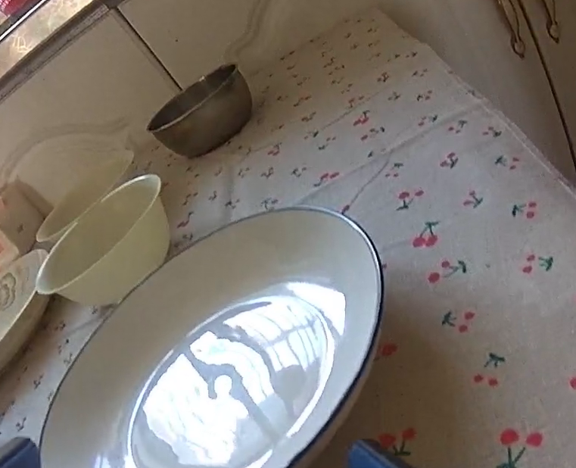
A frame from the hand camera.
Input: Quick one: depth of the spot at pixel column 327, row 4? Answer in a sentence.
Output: The depth is 52.1 centimetres.
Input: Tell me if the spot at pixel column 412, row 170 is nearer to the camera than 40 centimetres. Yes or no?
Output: Yes
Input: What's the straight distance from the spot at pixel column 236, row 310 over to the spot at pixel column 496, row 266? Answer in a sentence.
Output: It comes to 11.6 centimetres.
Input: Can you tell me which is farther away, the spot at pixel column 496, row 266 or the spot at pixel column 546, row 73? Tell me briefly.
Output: The spot at pixel column 546, row 73, I'd say.
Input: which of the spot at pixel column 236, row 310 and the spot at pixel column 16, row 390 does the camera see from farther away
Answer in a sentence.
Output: The spot at pixel column 16, row 390 is more distant.
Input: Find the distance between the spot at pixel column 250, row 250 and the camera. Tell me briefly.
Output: About 25.2 centimetres.
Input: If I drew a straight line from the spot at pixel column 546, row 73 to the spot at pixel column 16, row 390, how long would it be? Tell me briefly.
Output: About 59.6 centimetres, straight-line.
